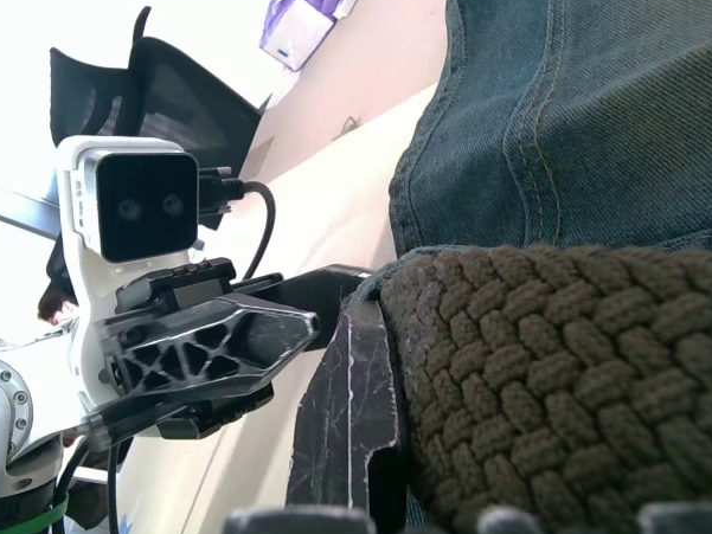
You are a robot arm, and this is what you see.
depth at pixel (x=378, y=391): 6.5 cm.
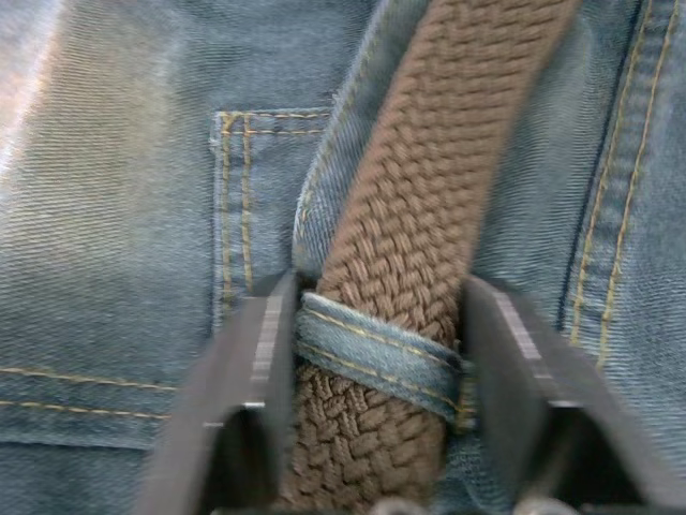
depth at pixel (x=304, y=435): 7.7 cm.
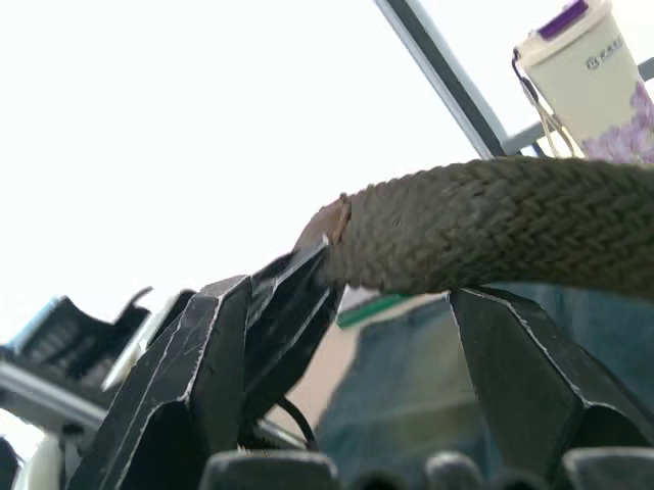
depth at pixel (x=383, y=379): 40.0 cm.
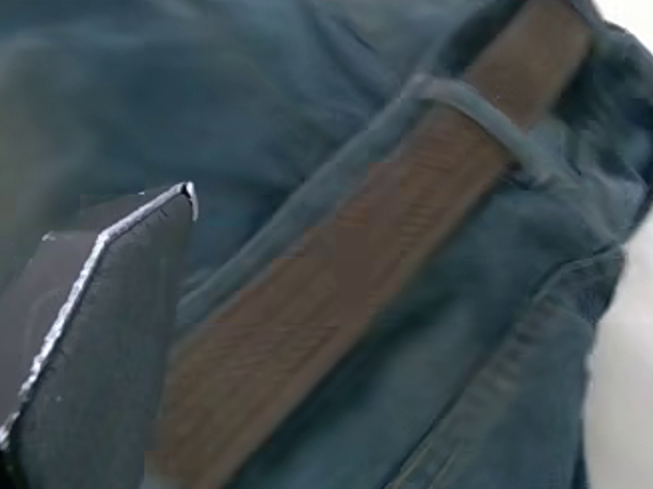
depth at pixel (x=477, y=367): 23.9 cm.
